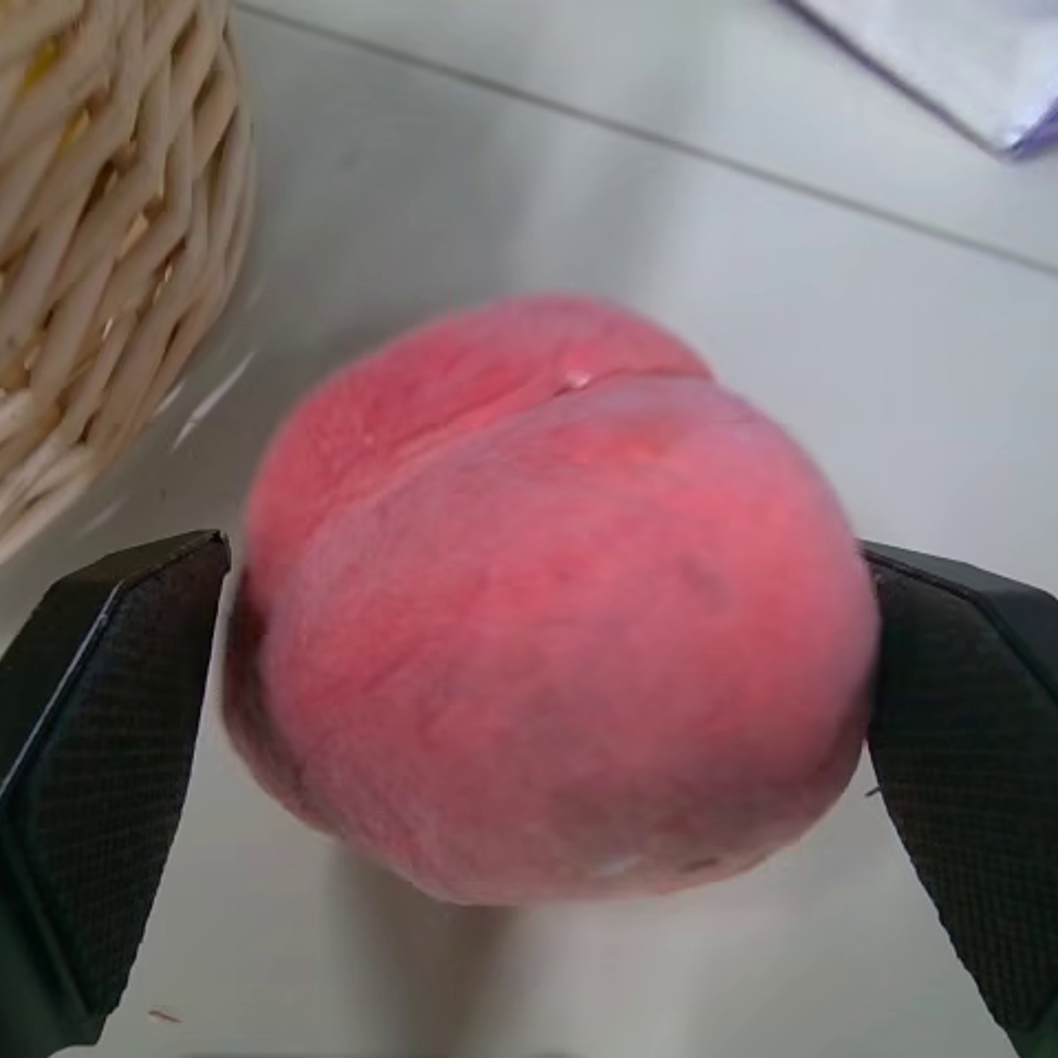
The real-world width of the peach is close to 2.5 inches.
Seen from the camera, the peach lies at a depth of 2.8 inches.
